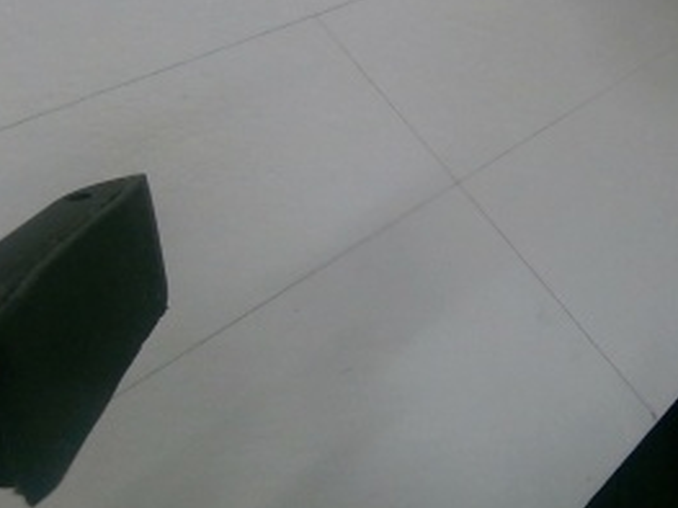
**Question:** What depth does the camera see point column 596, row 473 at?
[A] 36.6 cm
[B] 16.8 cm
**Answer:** B

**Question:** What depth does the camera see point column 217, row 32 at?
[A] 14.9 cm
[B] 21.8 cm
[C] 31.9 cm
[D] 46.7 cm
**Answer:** B

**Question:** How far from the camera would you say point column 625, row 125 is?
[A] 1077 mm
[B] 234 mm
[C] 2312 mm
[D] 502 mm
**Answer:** B

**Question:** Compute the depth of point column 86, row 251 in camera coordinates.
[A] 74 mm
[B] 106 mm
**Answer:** A

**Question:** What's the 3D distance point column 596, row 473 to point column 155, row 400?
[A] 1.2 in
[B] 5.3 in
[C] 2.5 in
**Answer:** B

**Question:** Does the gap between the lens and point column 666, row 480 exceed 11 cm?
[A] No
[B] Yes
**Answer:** B

